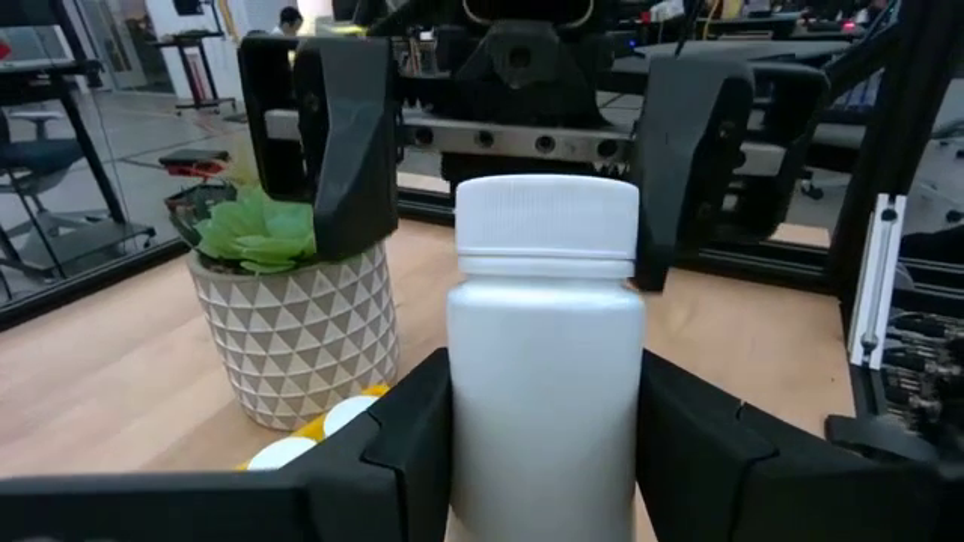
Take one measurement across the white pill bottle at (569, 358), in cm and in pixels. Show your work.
Real size ≈ 3.4 cm
Edges: (449, 358), (640, 358)
Size in the image = 640 - 449 = 191 px
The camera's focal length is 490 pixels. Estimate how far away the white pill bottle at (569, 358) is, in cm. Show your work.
Distance = focal length * real size / size in the image = 490 * 3.4 / 191 = 8.7 cm
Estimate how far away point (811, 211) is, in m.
2.832
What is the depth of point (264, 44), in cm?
16.3
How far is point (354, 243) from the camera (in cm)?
10.8
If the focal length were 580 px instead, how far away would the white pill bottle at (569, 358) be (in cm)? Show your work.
Distance = focal length * real size / size in the image = 580 * 3.4 / 191 = 10.3 cm
